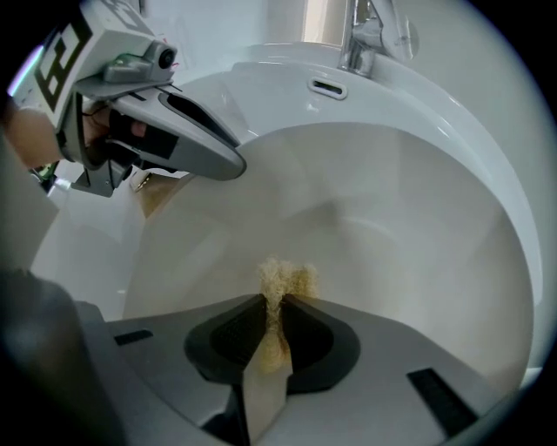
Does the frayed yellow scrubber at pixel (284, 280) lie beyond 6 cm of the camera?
yes
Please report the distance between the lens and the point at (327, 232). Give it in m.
Depth: 0.134 m.
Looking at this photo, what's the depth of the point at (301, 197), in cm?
It's about 14.1 cm away.
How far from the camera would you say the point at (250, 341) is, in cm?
Estimated at 7.7 cm.
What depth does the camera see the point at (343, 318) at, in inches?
The point at (343, 318) sits about 2.3 in away.
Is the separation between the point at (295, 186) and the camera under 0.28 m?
yes
